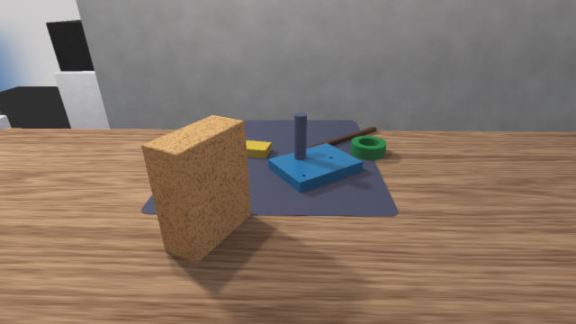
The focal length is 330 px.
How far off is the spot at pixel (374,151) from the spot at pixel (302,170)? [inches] 5.0 inches
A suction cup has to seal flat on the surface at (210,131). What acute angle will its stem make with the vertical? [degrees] 1 deg
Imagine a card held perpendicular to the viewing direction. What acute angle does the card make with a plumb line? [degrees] 26 deg
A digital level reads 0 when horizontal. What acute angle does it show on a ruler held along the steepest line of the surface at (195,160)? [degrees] 90 deg
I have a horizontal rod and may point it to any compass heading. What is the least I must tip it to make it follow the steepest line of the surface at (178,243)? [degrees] 90 deg
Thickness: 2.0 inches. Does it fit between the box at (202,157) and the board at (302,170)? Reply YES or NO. YES
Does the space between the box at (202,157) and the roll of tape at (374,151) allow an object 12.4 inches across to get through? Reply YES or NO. NO
